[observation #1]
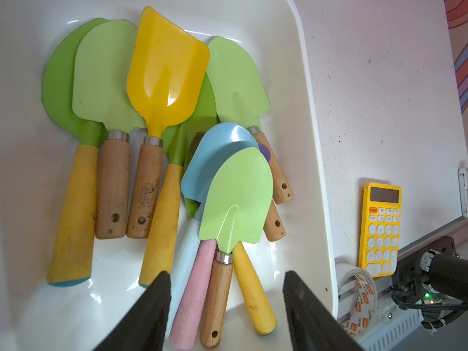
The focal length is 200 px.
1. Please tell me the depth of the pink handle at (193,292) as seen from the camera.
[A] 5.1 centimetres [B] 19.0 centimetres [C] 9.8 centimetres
[B] 19.0 centimetres
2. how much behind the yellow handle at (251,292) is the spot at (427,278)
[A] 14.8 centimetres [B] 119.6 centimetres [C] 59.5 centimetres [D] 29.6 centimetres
[A] 14.8 centimetres
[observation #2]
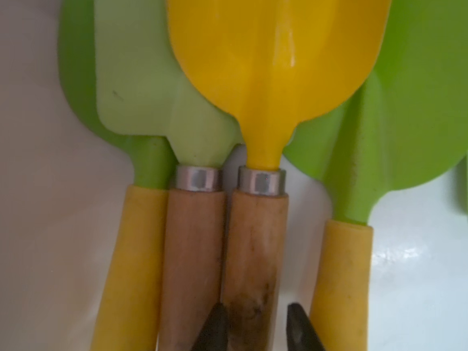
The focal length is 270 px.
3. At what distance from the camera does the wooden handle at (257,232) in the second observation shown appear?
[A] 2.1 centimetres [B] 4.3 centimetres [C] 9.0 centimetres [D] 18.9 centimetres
[C] 9.0 centimetres
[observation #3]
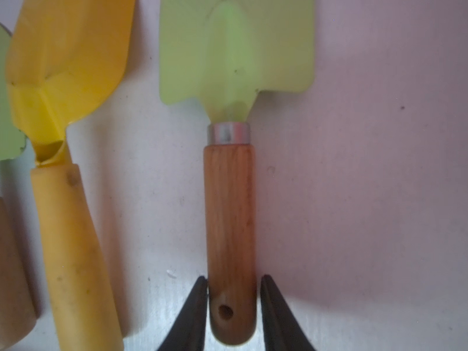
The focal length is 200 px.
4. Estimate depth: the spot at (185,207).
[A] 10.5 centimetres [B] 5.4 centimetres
[A] 10.5 centimetres
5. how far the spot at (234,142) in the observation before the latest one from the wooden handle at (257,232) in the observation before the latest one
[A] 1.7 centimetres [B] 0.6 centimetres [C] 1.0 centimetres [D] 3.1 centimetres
[D] 3.1 centimetres
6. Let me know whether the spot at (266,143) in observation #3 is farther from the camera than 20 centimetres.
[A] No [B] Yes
[A] No
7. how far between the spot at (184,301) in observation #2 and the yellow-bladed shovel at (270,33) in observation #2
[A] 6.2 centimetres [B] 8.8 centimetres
[B] 8.8 centimetres
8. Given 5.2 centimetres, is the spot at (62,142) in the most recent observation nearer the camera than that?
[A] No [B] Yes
[A] No
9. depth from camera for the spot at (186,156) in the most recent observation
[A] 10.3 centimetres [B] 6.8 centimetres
[A] 10.3 centimetres
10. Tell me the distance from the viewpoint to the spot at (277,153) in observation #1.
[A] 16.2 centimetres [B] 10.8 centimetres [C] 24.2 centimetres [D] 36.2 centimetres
[C] 24.2 centimetres
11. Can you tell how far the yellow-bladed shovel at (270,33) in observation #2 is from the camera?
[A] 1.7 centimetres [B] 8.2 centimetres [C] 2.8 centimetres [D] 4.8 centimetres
[B] 8.2 centimetres
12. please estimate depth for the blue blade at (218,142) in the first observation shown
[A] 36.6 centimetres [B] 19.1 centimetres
[B] 19.1 centimetres
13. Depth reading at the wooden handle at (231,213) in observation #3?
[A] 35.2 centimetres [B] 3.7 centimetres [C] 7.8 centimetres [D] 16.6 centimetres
[C] 7.8 centimetres
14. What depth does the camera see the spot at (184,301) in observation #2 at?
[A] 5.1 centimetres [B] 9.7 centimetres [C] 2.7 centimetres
[B] 9.7 centimetres
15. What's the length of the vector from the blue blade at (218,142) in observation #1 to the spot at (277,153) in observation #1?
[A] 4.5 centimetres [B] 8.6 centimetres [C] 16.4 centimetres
[B] 8.6 centimetres
